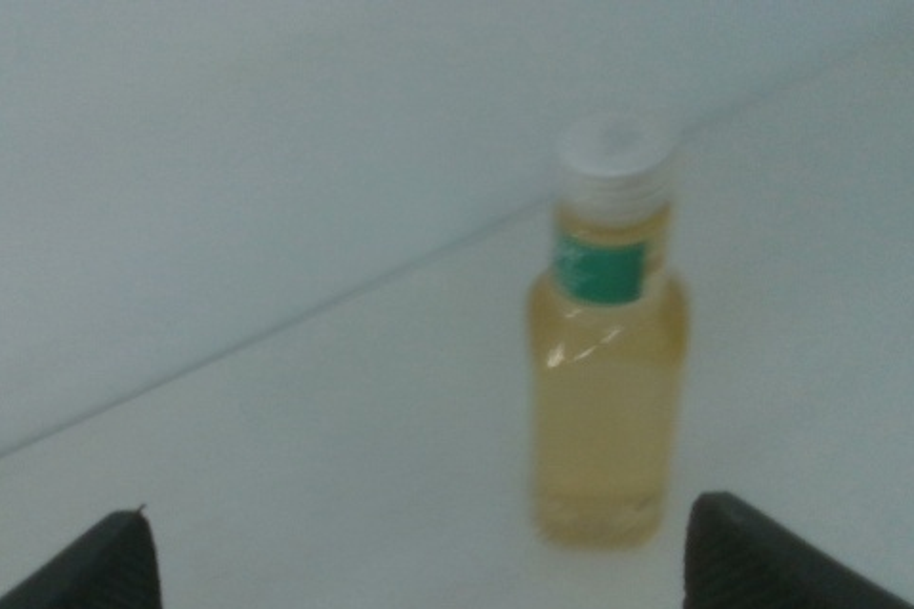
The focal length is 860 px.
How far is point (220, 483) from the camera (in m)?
0.464
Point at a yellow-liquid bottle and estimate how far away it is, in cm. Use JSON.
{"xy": [605, 354], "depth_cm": 32.6}
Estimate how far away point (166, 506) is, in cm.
45.8
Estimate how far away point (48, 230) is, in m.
0.443
